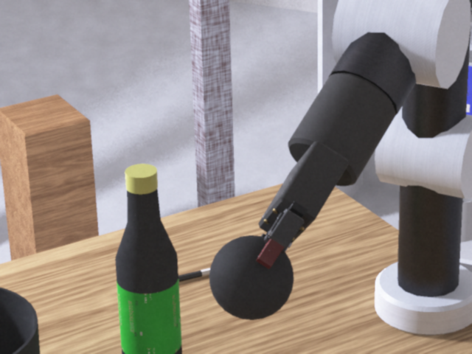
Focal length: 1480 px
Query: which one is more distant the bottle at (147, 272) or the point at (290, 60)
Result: The point at (290, 60).
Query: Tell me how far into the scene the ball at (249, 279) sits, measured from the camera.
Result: Around 113 centimetres.
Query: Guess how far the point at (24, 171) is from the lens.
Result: Around 305 centimetres.
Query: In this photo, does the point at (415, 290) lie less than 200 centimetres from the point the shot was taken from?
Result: Yes.
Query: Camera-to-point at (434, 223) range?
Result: Around 151 centimetres.
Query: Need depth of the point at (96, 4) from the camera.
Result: Around 497 centimetres.
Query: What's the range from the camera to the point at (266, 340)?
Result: Around 154 centimetres.
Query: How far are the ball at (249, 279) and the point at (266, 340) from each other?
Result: Around 42 centimetres.
